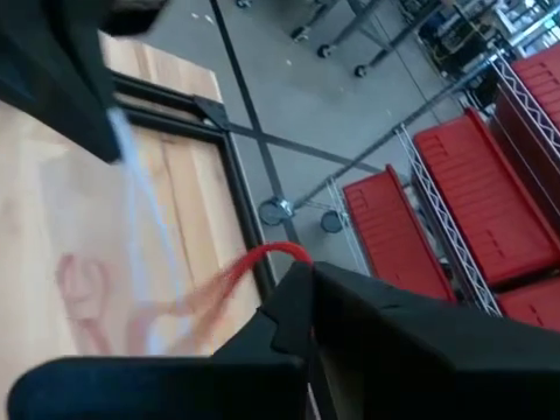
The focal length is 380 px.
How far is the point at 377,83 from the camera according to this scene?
392.1 centimetres

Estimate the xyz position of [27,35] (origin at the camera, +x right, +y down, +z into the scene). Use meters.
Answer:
(-0.097, -0.067, 0.142)

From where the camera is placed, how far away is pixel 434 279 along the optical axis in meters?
1.253

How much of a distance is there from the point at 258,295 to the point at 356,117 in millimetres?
2831

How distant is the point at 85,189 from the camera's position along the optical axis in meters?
0.422

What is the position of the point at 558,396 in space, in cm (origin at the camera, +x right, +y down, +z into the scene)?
(2.6, 1.8, 3.6)

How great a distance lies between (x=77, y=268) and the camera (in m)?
0.373

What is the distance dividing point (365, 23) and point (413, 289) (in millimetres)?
2869

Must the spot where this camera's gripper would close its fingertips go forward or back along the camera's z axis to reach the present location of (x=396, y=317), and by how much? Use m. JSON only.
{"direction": "back", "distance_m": 0.048}

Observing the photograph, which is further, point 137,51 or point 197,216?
point 137,51

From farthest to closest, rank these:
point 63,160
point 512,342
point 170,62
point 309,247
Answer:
1. point 309,247
2. point 170,62
3. point 63,160
4. point 512,342

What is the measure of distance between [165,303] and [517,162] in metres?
1.175

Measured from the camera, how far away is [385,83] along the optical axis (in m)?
4.066

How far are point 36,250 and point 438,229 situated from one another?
111.2 cm

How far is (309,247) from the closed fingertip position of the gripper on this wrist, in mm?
1745

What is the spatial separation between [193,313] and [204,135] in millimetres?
283

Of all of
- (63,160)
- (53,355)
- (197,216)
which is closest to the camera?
(53,355)

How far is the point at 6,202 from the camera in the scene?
0.360 meters

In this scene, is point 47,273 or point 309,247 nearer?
point 47,273

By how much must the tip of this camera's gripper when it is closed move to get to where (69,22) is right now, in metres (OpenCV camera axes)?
(-0.097, -0.098, 0.048)

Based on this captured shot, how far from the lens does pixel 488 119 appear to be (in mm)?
1275

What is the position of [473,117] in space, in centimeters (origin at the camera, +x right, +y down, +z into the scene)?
(62.7, -30.2, 124.2)

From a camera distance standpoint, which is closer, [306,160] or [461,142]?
[461,142]

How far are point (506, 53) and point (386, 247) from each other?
2.290ft

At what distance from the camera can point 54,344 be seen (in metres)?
0.327

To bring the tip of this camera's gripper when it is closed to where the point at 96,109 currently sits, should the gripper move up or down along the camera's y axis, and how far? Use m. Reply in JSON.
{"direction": "up", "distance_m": 0.062}

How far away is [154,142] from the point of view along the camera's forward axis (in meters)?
0.529
